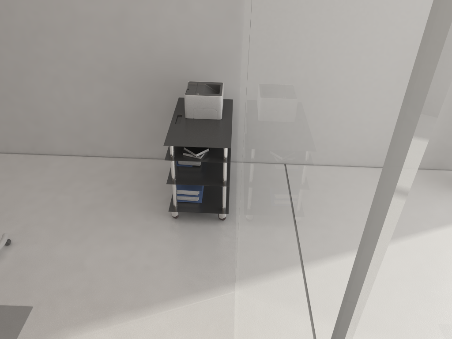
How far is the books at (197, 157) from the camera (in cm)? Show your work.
Edge pixels: (182, 154), (204, 155)
True span ≈ 19.1 cm
Span in pixels = sqrt((204 - 182)^2 + (155 - 154)^2) = 22 px
Focal length ≈ 390 px
Depth = focal length * true span / span in pixels = 390 * 19.1 / 22 = 338.6 cm
